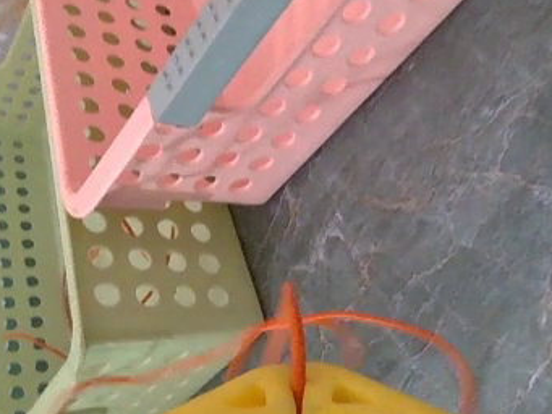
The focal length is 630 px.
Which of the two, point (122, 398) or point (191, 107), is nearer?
point (191, 107)

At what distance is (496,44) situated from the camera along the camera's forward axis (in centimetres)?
18.6

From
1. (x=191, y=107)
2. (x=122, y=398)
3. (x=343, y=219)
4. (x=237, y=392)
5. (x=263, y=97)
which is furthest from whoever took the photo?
(x=122, y=398)

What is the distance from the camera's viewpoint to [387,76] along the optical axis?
0.213 metres

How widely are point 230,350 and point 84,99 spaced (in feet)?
0.382

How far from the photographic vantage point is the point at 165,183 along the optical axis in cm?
21.8

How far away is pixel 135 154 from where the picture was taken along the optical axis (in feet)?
0.612

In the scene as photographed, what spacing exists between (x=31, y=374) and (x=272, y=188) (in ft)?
0.758

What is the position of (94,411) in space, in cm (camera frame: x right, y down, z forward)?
(-6.8, 7.7, 24.7)

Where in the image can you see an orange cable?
(290, 316)

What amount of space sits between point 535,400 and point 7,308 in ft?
1.142

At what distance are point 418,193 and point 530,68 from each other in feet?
0.174

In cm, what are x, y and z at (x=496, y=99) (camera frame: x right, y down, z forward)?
(6.6, -3.2, 18.5)

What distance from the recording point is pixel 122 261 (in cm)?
22.9

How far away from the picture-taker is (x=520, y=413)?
0.173m

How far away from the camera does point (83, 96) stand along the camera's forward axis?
0.825ft

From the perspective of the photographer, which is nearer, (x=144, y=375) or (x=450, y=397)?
(x=450, y=397)

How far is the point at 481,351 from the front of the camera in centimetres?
18.4
